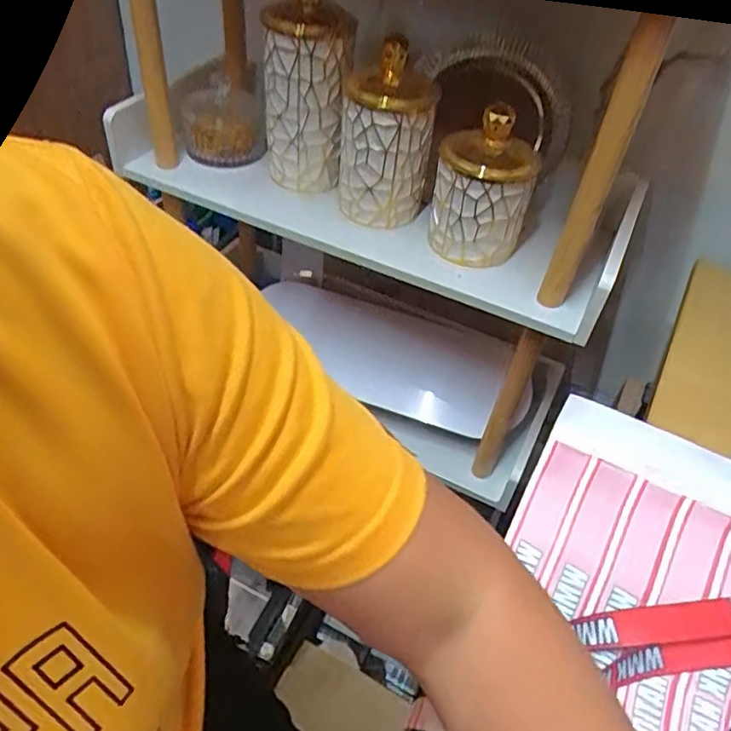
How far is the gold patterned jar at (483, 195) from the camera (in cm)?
70.5
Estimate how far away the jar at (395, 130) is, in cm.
75.0
